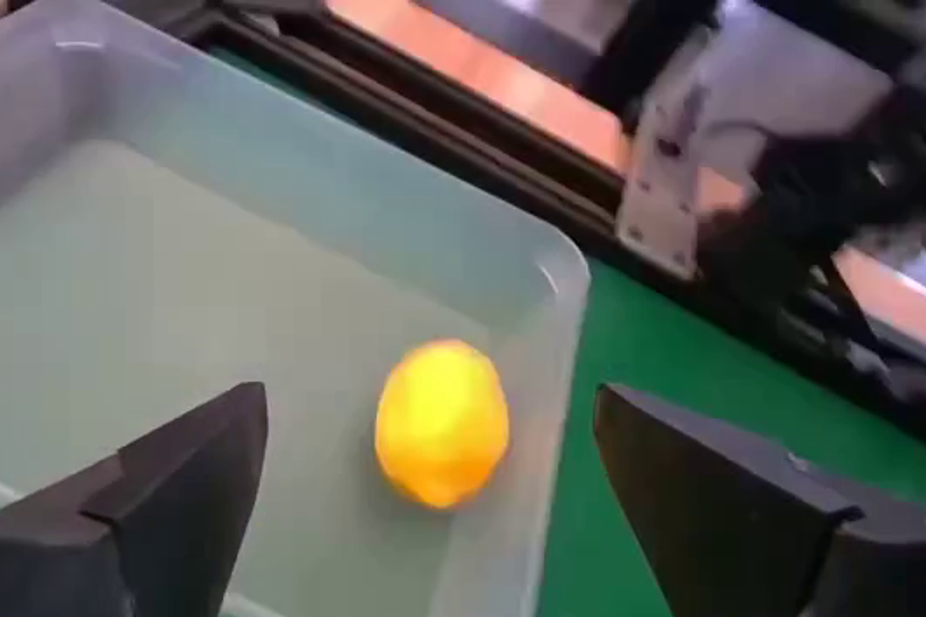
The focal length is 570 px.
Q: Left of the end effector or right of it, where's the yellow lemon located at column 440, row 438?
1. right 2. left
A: 1.
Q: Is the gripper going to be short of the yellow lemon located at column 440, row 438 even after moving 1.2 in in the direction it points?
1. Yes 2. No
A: 1.
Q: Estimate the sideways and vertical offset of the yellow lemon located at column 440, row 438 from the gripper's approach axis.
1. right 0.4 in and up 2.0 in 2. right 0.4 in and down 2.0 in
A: 2.
